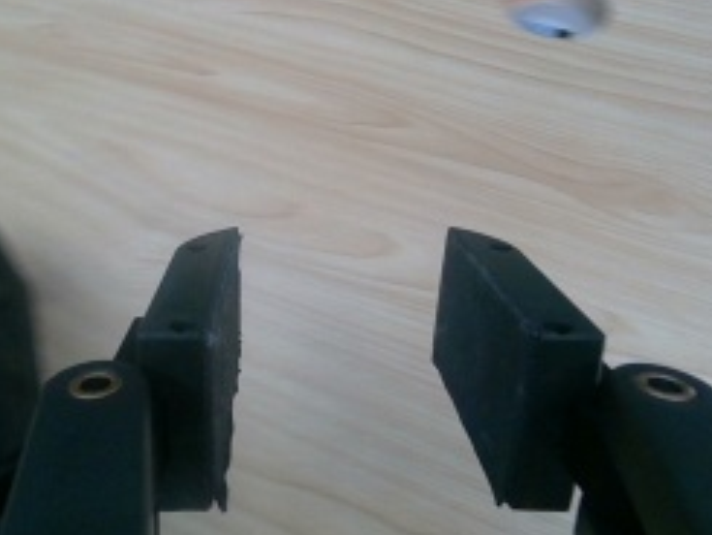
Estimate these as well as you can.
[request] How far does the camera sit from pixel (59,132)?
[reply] 28.0 centimetres
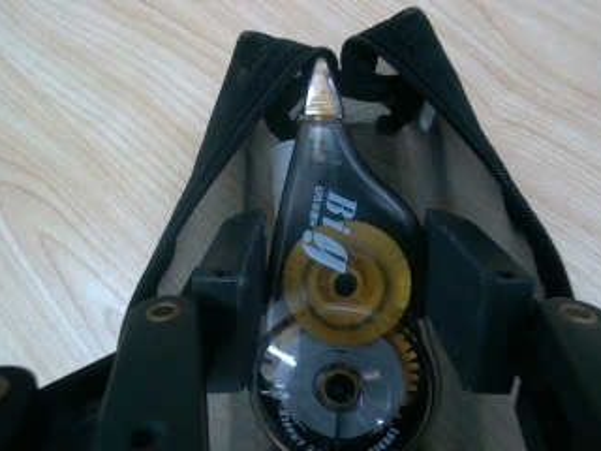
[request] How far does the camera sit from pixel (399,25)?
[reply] 12.9 centimetres
